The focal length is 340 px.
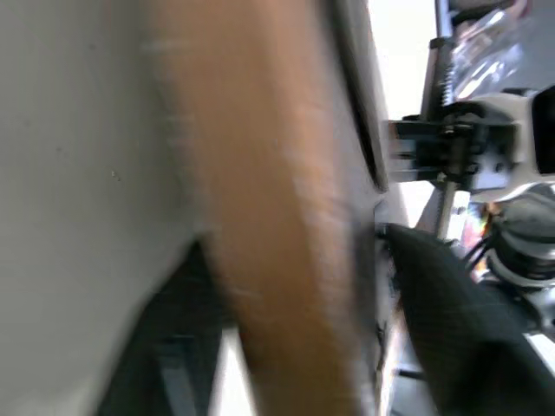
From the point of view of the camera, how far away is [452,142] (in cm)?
17.1

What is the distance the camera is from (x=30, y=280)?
7.1 cm

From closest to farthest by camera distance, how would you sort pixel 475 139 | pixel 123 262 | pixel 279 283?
1. pixel 279 283
2. pixel 123 262
3. pixel 475 139

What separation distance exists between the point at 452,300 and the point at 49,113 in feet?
0.306

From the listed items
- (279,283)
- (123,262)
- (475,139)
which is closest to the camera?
(279,283)

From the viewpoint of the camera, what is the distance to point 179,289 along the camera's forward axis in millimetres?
71

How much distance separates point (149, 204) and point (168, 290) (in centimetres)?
3.1

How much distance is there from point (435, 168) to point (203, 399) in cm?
15.7

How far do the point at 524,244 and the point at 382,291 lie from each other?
26.9cm

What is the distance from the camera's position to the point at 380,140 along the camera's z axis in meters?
0.101

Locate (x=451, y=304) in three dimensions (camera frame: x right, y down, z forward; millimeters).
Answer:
(33, 18, 65)

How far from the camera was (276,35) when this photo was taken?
0.215ft

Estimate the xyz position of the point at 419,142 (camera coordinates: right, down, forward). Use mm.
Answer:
(72, -34, 172)

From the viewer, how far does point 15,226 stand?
2.72 inches

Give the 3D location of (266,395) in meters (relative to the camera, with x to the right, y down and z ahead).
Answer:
(-0.002, 0.038, 0.069)

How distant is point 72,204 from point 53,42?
0.037m

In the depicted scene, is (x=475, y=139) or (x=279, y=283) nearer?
(x=279, y=283)

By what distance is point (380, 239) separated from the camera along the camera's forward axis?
0.321 feet

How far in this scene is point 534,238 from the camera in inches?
11.16

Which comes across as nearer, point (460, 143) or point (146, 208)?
point (146, 208)

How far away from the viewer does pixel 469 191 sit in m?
0.174
